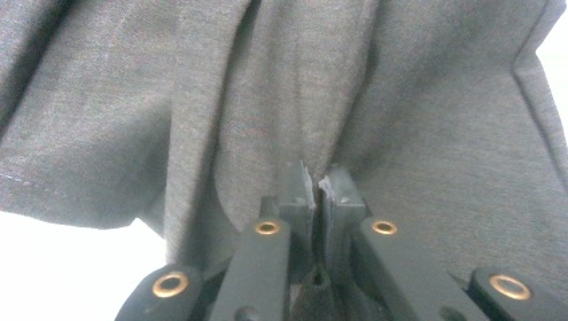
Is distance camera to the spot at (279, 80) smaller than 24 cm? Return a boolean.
True
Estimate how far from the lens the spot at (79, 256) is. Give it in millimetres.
About 173 mm.
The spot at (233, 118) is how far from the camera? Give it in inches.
About 4.7 in.
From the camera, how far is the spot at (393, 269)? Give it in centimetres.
About 5.6 cm.
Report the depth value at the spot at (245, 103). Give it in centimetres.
About 11.9 cm.
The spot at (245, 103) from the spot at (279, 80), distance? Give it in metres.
About 0.017 m.
